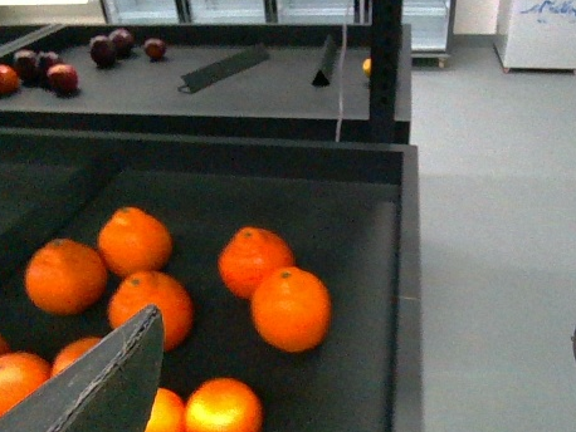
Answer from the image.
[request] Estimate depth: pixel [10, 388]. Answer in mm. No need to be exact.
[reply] approximately 489 millimetres
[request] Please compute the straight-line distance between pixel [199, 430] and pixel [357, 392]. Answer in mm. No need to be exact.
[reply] approximately 171 millimetres
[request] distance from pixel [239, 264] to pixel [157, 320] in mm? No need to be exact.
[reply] approximately 527 millimetres
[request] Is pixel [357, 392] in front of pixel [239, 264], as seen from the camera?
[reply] yes
